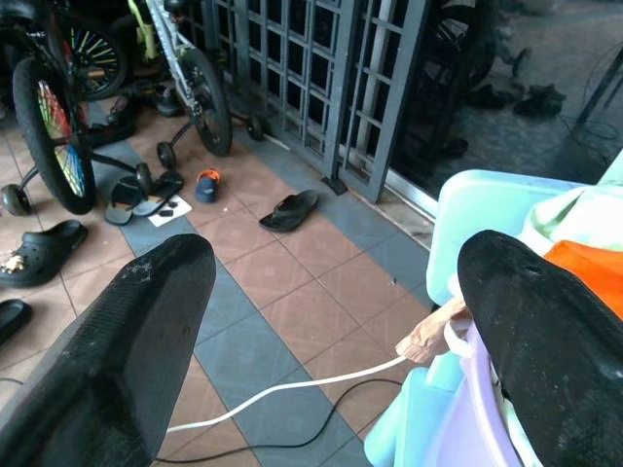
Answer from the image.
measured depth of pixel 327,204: 53in
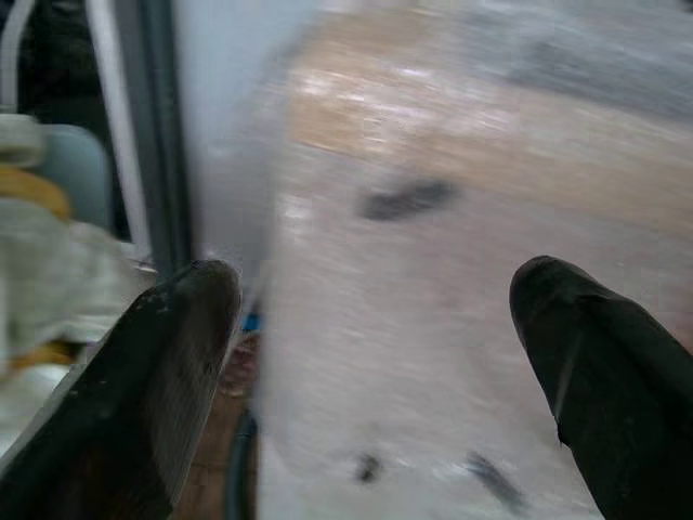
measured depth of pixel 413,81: 9in
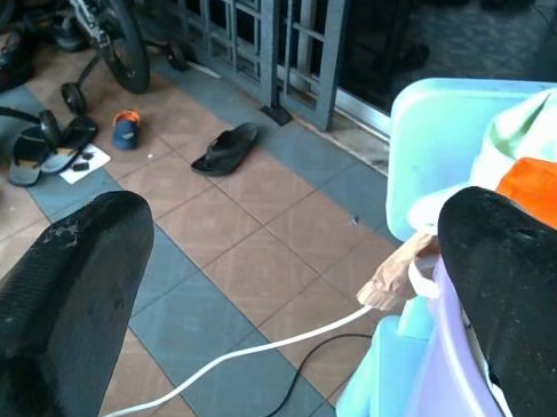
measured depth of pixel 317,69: 52in
